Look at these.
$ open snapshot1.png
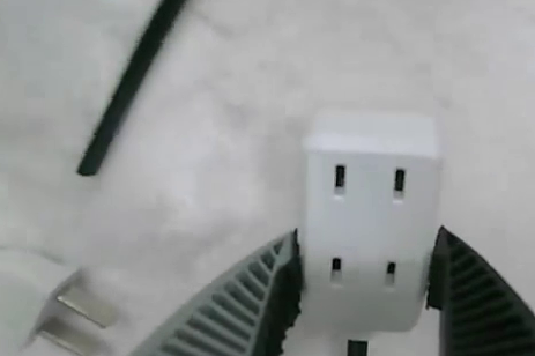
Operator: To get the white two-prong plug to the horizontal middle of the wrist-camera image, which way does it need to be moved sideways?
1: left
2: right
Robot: 2
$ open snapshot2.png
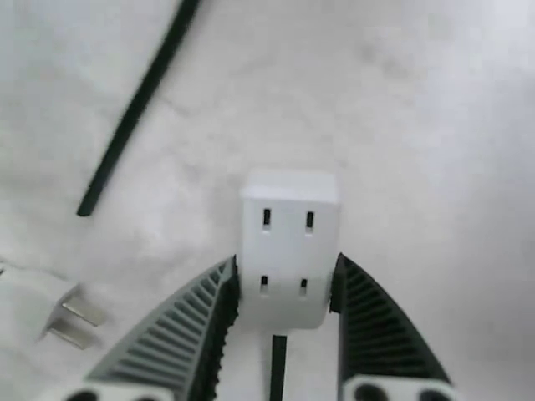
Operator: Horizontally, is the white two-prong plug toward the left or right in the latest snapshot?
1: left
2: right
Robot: 1
